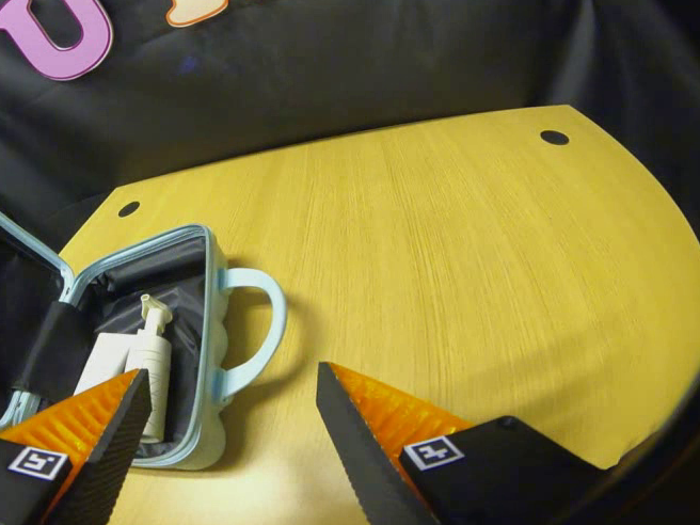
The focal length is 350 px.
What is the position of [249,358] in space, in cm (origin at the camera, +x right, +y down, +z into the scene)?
(-10.1, 11.8, 34.8)

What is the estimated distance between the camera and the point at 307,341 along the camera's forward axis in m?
0.355

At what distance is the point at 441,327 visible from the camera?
1.111ft

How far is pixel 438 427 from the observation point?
10.3 cm

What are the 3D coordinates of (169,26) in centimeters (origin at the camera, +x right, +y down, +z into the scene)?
(-30.0, -51.8, 44.7)

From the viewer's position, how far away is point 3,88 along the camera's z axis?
422mm

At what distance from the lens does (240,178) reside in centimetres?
65.2

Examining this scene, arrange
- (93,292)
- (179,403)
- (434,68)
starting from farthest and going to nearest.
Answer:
1. (434,68)
2. (93,292)
3. (179,403)

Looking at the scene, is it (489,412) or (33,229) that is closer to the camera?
(489,412)

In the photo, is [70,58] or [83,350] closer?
[83,350]

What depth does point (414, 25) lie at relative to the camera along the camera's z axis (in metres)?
0.524

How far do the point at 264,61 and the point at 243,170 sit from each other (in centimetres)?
26.4

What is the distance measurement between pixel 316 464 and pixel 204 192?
0.599 meters

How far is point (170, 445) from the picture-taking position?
0.872ft

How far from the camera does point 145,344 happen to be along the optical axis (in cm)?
32.4

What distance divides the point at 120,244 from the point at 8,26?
721 millimetres

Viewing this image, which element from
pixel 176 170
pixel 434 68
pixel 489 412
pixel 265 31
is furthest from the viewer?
pixel 176 170

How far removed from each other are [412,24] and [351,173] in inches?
14.83

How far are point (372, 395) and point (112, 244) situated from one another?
65.5 centimetres

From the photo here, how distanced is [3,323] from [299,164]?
59.8cm

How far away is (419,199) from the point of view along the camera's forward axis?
0.502 meters

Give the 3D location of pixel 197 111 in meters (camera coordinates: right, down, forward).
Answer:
(-0.299, -0.361, 0.608)

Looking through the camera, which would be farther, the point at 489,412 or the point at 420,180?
the point at 420,180
